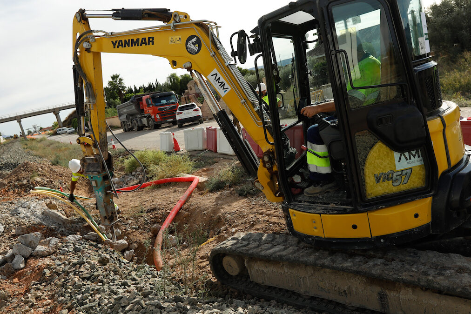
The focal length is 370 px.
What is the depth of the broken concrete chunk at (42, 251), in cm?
508.6
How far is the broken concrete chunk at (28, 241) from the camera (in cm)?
528.9
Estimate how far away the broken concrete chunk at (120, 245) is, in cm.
566.4
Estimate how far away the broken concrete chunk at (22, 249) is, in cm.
508.2
